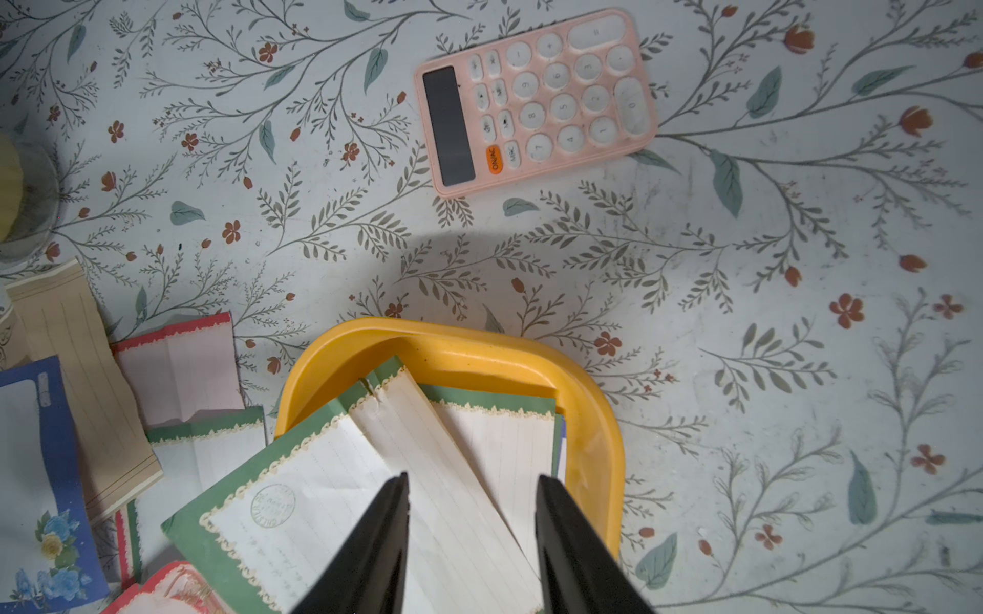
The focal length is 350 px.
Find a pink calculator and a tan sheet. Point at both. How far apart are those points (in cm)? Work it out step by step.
Pink calculator: pixel (532, 101), depth: about 21.5 cm
Tan sheet: pixel (80, 383), depth: about 25.6 cm
Gap across the image: about 37.3 cm
Depth gap = 25.6 - 21.5 = 4.1 cm
Total distance = sqrt(gap across the image^2 + depth gap^2) = sqrt(37.3^2 + 4.1^2) = 37.5 cm
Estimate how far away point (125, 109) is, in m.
0.282
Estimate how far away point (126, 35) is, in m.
0.288
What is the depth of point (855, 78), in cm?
19.9
